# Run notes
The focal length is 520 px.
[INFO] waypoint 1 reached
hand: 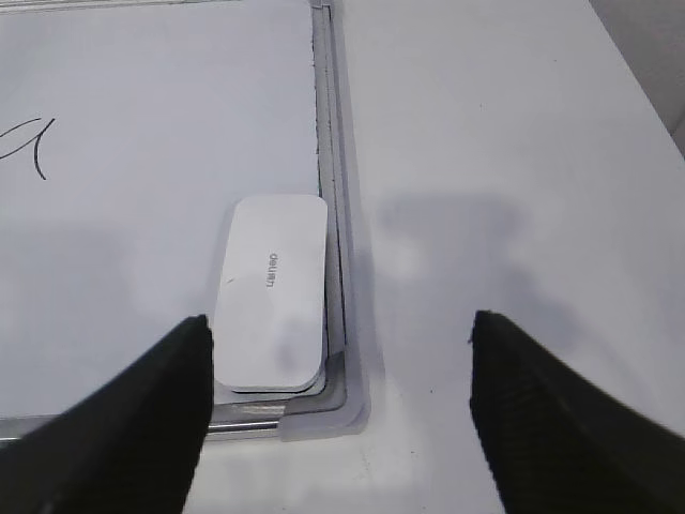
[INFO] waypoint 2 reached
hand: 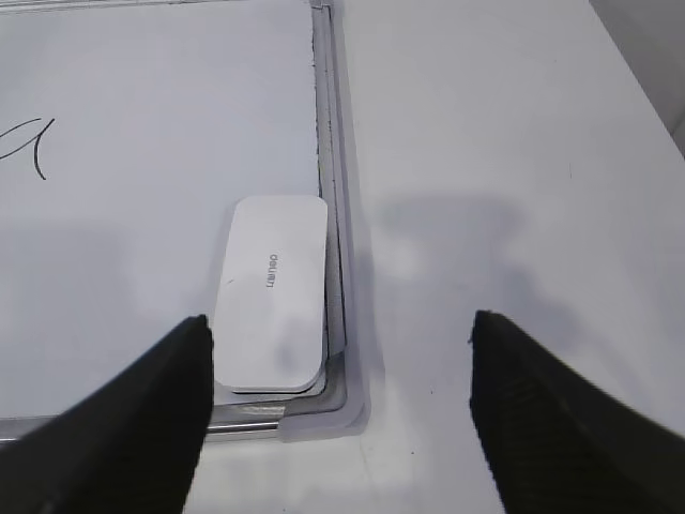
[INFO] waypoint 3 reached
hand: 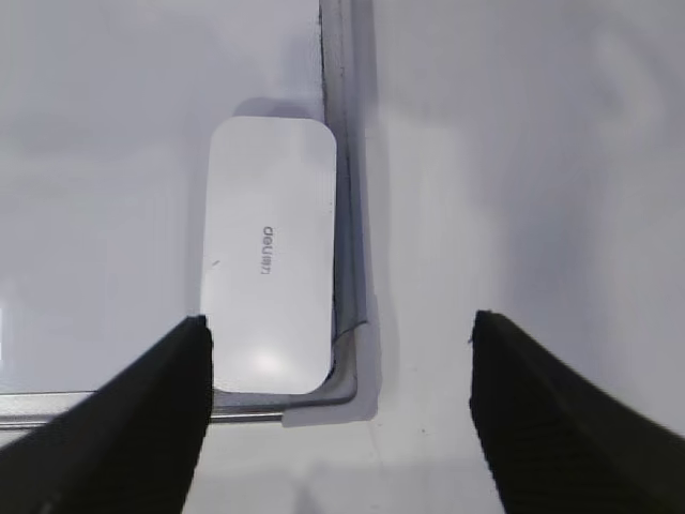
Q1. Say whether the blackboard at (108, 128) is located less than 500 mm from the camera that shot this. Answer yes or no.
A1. yes

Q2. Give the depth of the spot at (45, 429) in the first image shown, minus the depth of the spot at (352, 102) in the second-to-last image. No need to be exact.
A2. -381 mm

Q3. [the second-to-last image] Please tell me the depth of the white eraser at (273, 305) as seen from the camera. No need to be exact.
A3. 302 mm

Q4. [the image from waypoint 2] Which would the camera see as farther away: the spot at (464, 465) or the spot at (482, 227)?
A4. the spot at (482, 227)

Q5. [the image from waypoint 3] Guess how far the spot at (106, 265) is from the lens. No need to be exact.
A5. 277 mm

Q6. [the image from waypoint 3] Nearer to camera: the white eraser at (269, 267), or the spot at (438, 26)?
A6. the white eraser at (269, 267)

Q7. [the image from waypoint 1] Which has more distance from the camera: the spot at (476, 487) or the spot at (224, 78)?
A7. the spot at (224, 78)

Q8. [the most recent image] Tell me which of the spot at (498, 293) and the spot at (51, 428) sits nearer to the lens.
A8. the spot at (51, 428)

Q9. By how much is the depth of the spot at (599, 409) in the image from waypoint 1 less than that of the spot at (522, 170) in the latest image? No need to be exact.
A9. 213 mm

